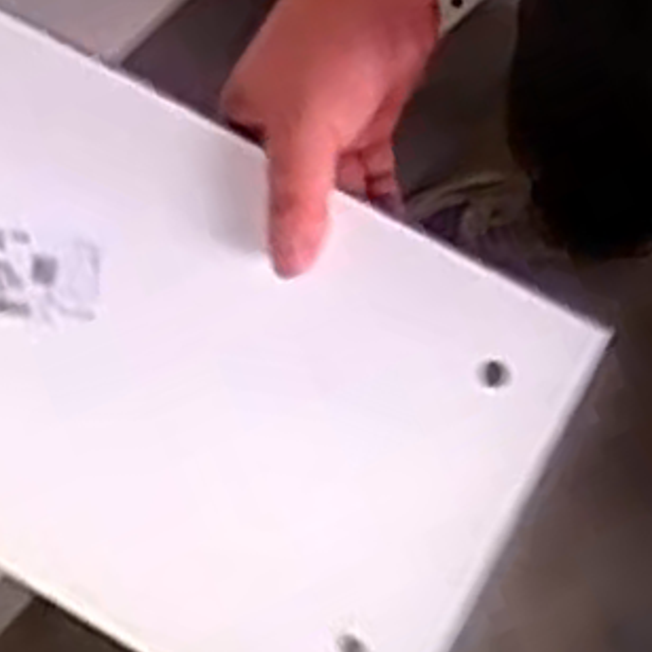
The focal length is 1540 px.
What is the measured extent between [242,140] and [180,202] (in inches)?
1.47

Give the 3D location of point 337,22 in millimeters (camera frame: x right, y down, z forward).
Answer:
(4, -123, 615)

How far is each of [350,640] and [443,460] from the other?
0.085 meters

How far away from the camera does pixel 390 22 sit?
62.5 centimetres

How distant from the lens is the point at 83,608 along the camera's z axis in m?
0.714

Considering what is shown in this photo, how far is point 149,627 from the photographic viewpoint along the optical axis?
69.8 centimetres

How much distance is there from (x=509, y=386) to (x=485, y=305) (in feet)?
0.112

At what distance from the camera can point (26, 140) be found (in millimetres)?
675

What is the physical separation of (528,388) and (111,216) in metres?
0.194

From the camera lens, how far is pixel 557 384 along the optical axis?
0.626 meters

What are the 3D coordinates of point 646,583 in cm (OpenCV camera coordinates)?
(30.4, 24.1, 148.0)

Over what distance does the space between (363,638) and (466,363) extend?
0.123 m

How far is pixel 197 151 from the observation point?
65.9 cm

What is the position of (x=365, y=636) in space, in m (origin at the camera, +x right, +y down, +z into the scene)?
(0.017, 0.127, 0.659)

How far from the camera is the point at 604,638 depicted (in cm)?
146.9

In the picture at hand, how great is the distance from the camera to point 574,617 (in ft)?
4.831

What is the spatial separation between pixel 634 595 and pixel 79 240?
939mm

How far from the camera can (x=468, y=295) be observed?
0.639m
